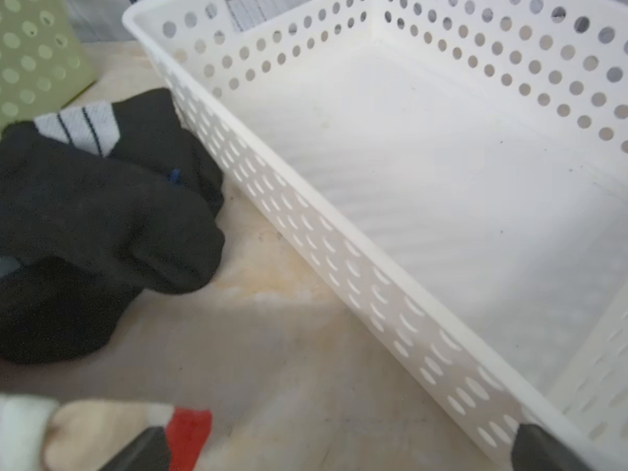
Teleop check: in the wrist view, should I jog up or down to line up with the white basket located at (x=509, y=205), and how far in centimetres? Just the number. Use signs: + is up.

0.3

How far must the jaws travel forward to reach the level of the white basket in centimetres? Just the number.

14.1

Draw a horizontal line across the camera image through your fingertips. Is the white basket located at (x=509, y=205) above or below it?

above

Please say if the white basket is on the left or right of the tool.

right

